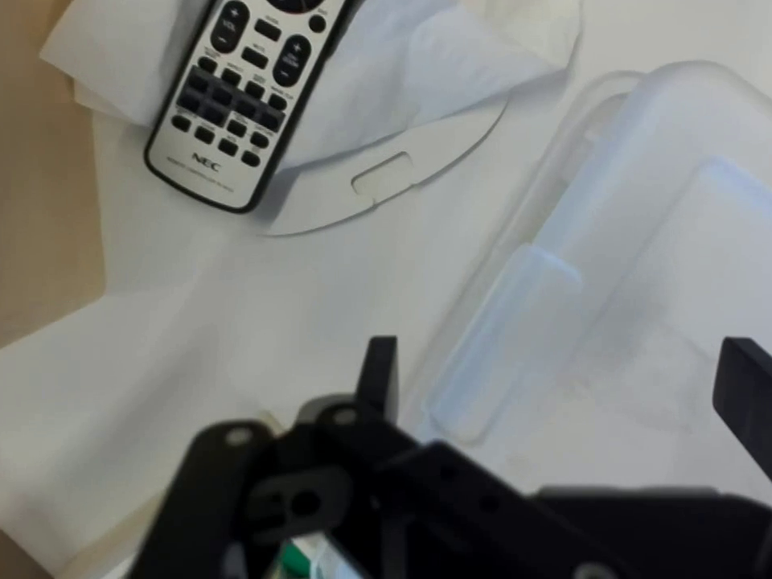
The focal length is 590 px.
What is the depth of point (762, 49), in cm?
28.4
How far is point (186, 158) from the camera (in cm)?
24.8
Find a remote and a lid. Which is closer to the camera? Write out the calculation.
Remote: at (264, 45), depth ≈ 24.2 cm
Lid: at (703, 166), depth ≈ 17.1 cm
Compare the depths: 17.1 < 24.2
Answer: lid
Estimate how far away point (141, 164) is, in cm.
26.7
